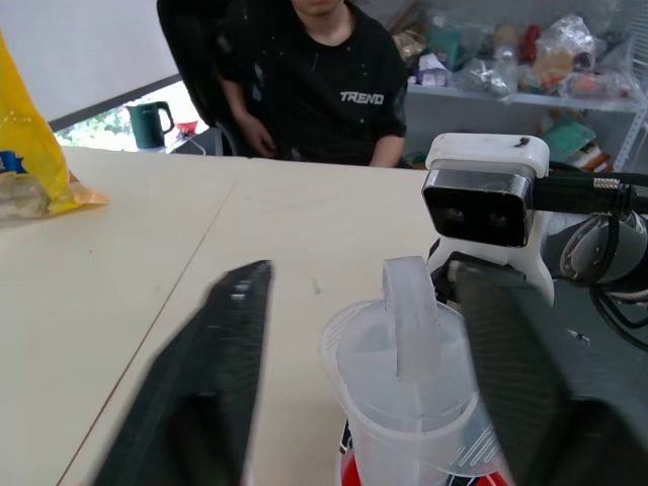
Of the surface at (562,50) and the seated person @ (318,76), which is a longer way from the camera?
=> The surface at (562,50).
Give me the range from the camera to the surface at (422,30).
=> 1441 millimetres.
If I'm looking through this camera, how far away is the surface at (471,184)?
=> 152 millimetres.
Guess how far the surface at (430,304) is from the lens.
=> 100 millimetres.
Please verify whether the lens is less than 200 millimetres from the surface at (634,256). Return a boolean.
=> False
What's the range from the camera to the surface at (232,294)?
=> 82 millimetres.
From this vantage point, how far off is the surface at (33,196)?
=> 471 millimetres.
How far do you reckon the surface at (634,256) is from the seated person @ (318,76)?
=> 837 millimetres.
